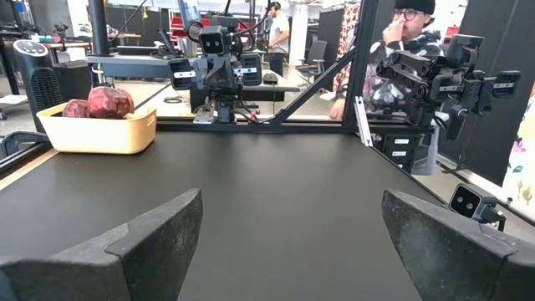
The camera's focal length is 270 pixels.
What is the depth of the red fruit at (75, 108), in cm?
50.8
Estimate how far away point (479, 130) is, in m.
2.394
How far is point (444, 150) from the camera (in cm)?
285.2
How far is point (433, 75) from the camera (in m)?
0.742
